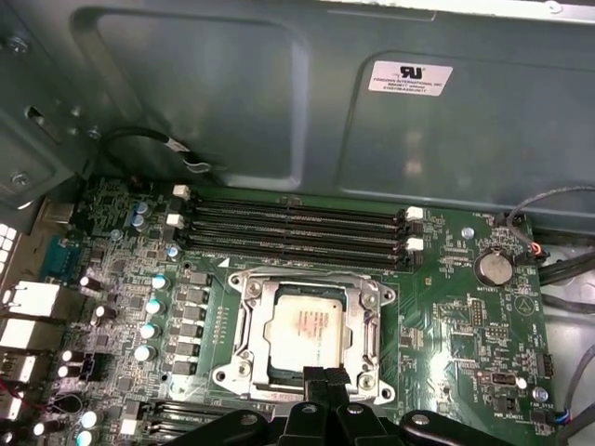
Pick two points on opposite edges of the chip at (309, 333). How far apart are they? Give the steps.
True span ≈ 4.3 cm
Endpoints: (266, 333), (341, 333)
Span in pixels = 341 - 266 = 75 px
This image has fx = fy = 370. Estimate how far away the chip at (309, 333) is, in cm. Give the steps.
Distance from the camera = focal length · true span / span in pixels = 370 · 4.3 / 75 = 21.2 cm
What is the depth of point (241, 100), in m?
0.174
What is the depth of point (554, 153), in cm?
18.3
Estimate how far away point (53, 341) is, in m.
0.206
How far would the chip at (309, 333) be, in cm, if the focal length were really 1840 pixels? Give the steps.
Distance from the camera = focal length · true span / span in pixels = 1840 · 4.3 / 75 = 105.5 cm
